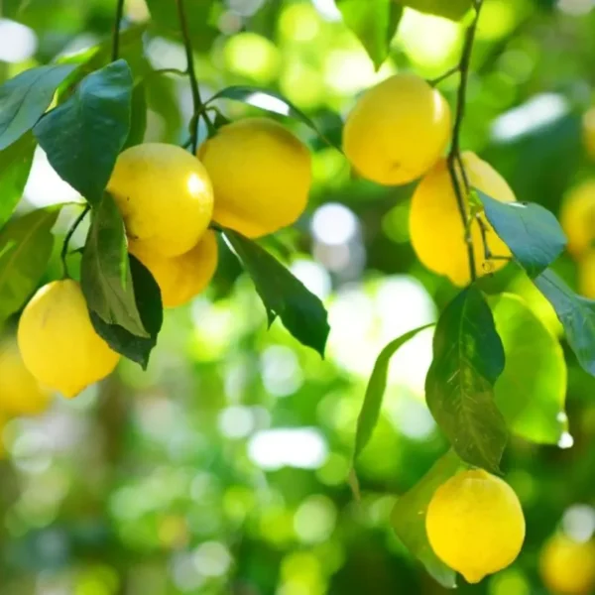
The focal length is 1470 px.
the leaf stem located at (69, 238) range from camera - 86.7 cm
depth at the ripe yellow fruit located at (449, 223) - 89.1 cm
sensor-to-green leaf located at (467, 380) distance - 79.9 cm
